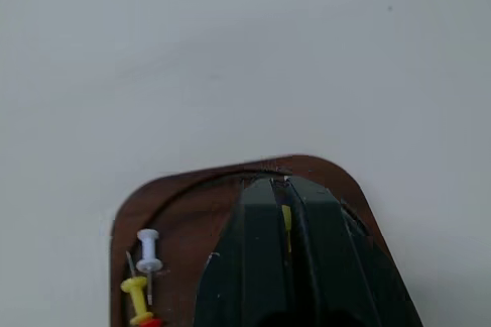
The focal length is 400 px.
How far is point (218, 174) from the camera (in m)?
0.15
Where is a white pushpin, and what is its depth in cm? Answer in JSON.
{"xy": [148, 251], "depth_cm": 12.7}
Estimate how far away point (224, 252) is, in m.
0.07
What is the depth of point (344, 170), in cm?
14.9
